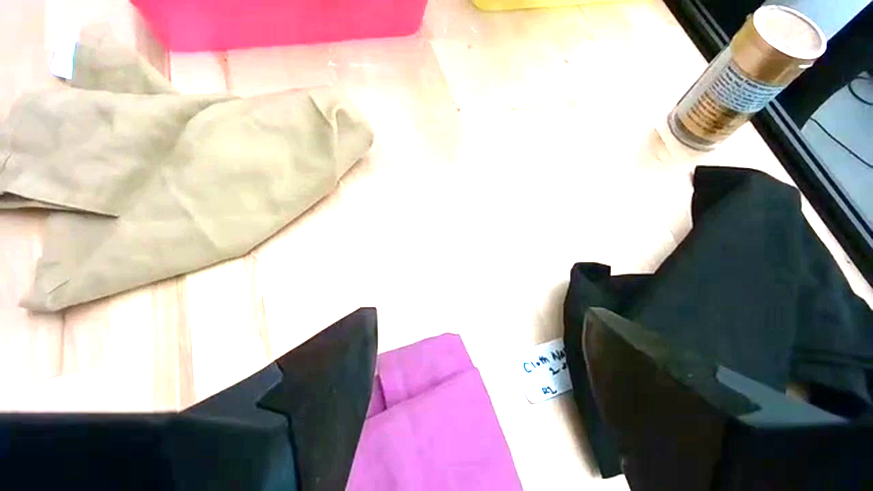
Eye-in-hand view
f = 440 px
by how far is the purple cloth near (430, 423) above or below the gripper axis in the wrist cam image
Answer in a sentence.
The purple cloth near (430, 423) is 4.9 inches down.
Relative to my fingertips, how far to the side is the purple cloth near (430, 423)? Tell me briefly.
Maybe 0.6 inches left.
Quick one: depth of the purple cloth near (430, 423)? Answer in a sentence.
It's 9.8 inches away.
